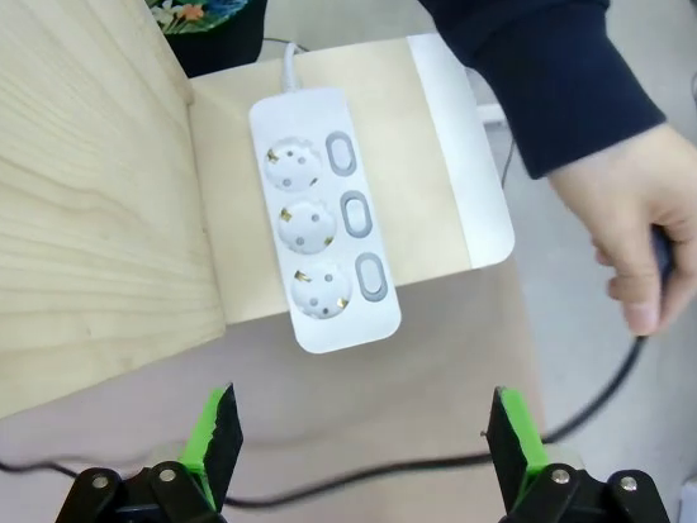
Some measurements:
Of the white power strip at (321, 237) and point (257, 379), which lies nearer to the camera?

the white power strip at (321, 237)

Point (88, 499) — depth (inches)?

3.1 inches

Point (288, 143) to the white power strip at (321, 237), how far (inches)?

2.7 inches

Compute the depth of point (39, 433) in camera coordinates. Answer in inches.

13.8 inches

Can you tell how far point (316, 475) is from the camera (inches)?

14.4 inches

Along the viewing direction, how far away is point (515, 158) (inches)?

53.8 inches

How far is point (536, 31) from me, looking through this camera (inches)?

6.5 inches

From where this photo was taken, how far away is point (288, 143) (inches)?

11.7 inches

